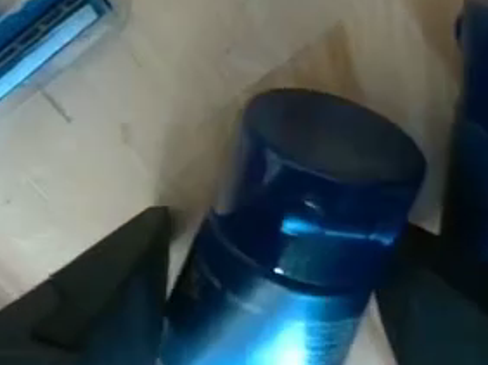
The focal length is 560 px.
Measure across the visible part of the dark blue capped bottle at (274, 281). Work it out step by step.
True size ≈ 2.8 cm
Edges: (190, 248), (362, 317)
Apparent size = sqrt((362 - 190)^2 + (317 - 248)^2) = 185 px
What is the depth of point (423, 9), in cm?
8.9
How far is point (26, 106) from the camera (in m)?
0.097
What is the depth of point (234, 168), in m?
0.082
